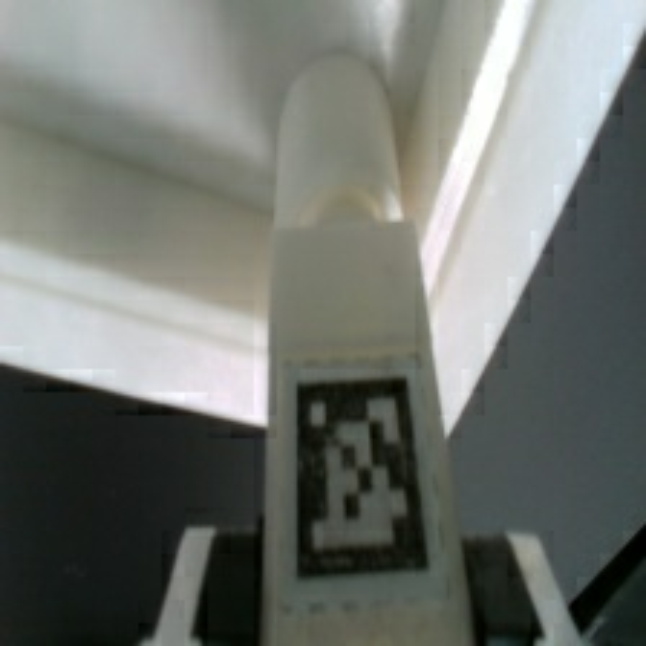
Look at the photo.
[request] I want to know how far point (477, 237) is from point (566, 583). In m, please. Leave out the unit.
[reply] 0.207
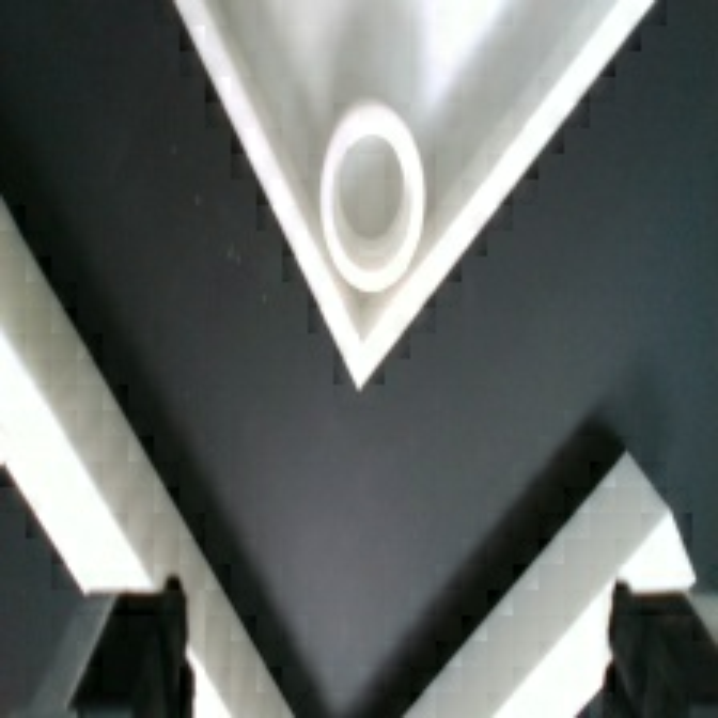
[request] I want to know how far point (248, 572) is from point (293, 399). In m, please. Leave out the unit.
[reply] 0.047
